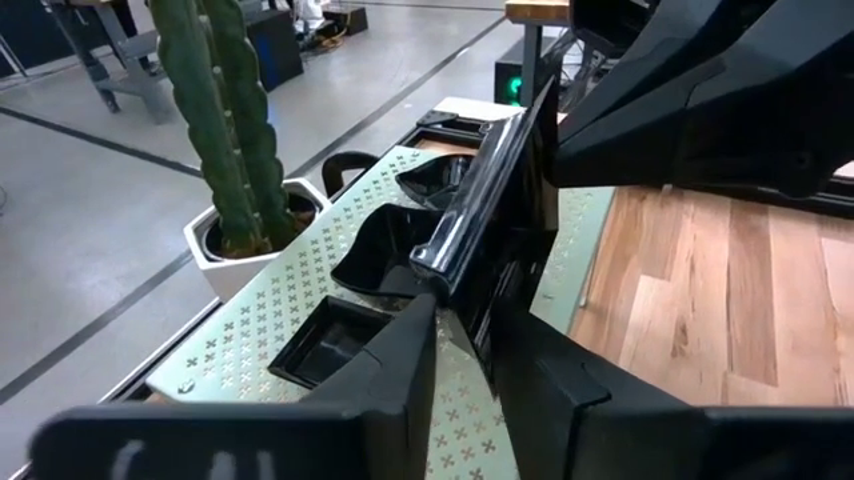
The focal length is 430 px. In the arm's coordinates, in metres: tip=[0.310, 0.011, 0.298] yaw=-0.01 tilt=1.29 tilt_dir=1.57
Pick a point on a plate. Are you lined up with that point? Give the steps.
Plate: at (483, 188)
Spot straight below the gripper: (469, 319)
Offset right in the image ≈ 0.004 m
Offset up in the image ≈ 0.016 m
Image right, in the arm's axes = (cos(yaw), sin(yaw)) = (cos(-0.01), sin(-0.01)) = (1.000, -0.010)
Image up, in the arm's axes = (-sin(yaw), cos(yaw)) = (0.010, 1.000)
Move = offset right · image right + offset up · image up = 0.004 · (1.000, -0.010) + 0.016 · (0.010, 1.000) = (0.004, 0.016) m
Goal = tip + move = (0.310, 0.011) + (0.004, 0.016) = (0.314, 0.027) m
Length of the move = √(0.004² + 0.016²) = 0.016 m
Lined up (within 0.02 m)? 0.016 < 0.02, so yes
